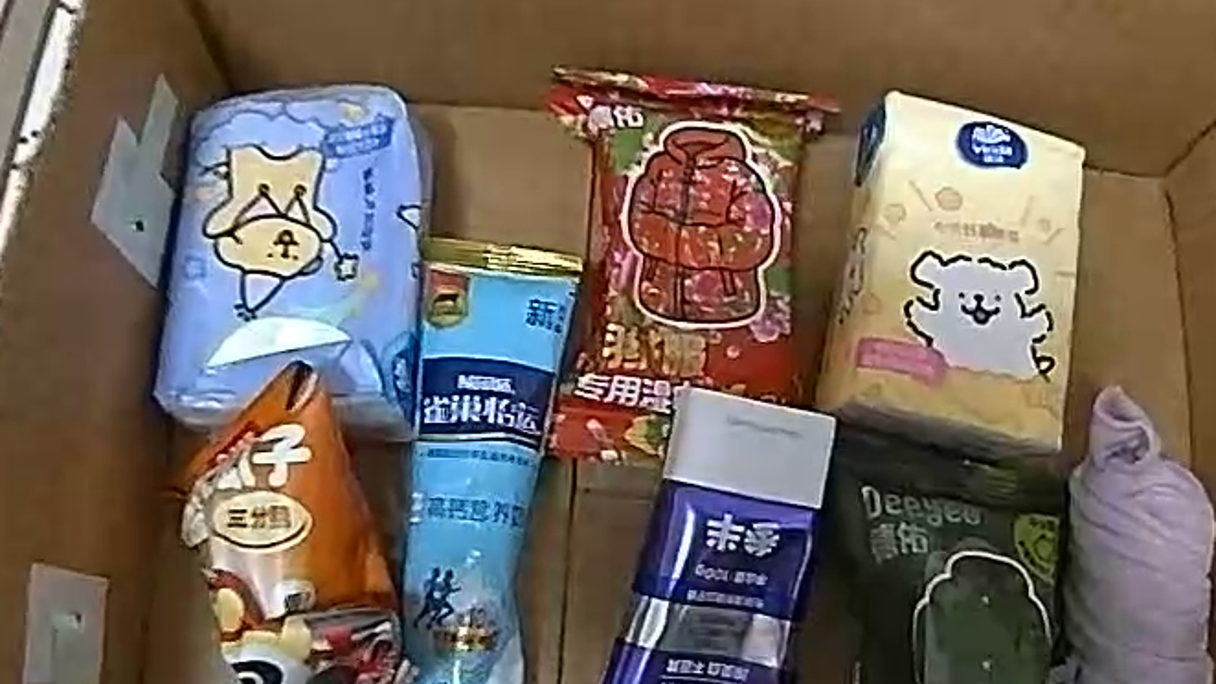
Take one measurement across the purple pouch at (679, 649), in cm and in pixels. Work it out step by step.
True size ≈ 4.8 cm
Edges: (619, 638), (793, 672)
Size in pixels = √((793 - 619)² + (672 - 638)²) = 177 px
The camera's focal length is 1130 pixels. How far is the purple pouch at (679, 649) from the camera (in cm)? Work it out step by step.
Depth = focal length · true size / size in pixels = 1130 · 4.8 / 177 = 30.6 cm
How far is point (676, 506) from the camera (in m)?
0.286
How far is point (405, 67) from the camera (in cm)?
32.3
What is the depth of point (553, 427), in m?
0.305
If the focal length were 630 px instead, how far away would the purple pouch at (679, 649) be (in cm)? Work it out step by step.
Depth = focal length · true size / size in pixels = 630 · 4.8 / 177 = 17.1 cm
